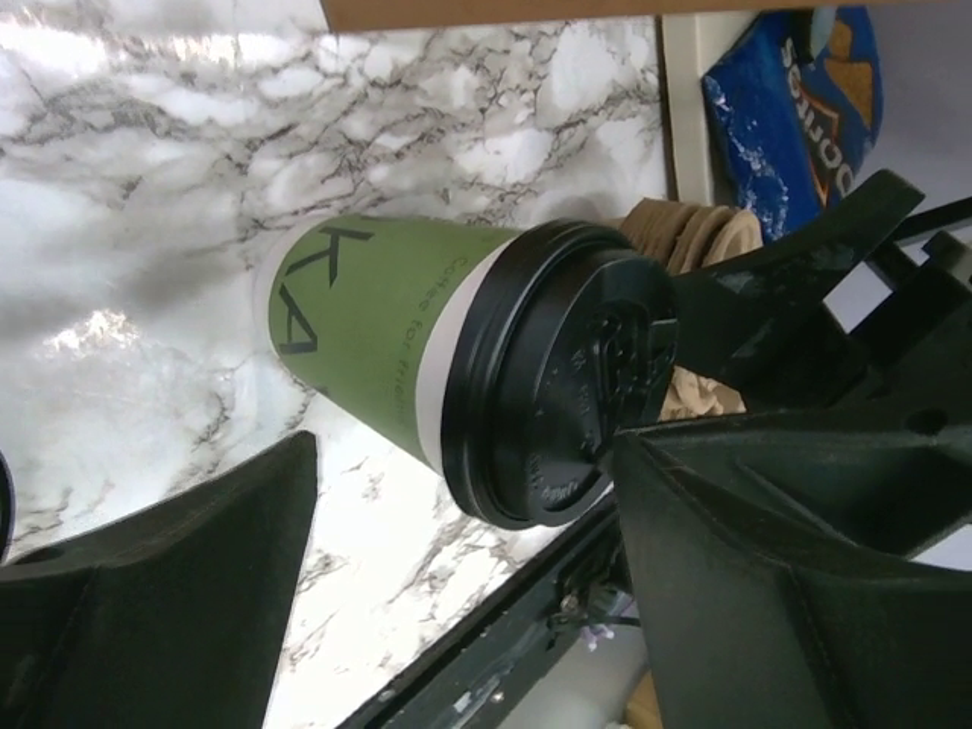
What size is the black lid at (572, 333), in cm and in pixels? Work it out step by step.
Real span ~ 8.3 cm
Edges: (508, 527), (608, 228)
Apparent span = sqrt((608 - 508)**2 + (527 - 228)**2) = 315 px
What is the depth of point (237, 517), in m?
0.100
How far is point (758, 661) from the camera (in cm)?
6.9
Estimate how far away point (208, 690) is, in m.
0.090
